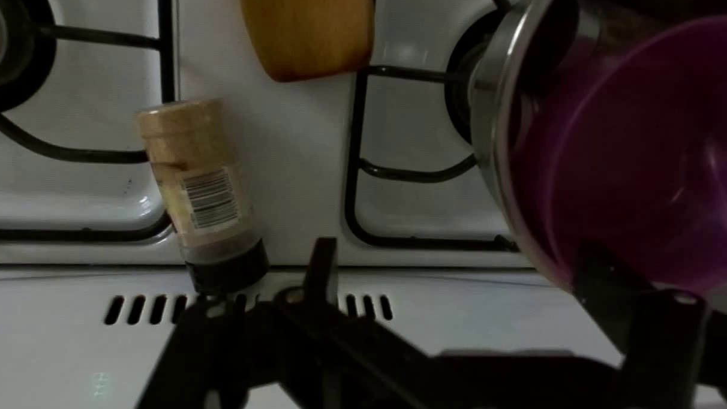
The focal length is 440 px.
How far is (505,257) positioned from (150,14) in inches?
11.04

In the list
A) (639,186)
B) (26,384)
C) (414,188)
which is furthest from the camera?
(414,188)

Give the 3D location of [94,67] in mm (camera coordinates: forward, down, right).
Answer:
(255, -79, -154)

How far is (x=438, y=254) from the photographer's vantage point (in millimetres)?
311

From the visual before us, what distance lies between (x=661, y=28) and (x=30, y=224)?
35.9 cm

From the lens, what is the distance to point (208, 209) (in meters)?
0.227

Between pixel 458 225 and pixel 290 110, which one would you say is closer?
pixel 290 110

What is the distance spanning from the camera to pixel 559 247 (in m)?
0.187

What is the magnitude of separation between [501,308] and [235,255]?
17.7cm

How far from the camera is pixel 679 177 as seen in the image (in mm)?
227

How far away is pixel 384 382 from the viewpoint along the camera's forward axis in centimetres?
7.9

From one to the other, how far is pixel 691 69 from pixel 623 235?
85 millimetres

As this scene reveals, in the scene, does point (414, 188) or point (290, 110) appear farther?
point (414, 188)

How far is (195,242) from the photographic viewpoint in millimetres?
232

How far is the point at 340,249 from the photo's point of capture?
0.972ft

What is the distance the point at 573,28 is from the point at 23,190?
12.03 inches

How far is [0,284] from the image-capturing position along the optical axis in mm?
247

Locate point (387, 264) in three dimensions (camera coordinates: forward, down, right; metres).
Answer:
(0.306, 0.042, 0.017)

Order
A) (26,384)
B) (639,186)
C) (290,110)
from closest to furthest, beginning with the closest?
(26,384) → (639,186) → (290,110)

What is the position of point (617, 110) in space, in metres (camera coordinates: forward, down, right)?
(0.213, -0.046, 0.124)

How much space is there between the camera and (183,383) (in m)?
0.085

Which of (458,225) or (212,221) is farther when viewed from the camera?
(458,225)

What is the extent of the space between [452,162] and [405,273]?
0.279 feet
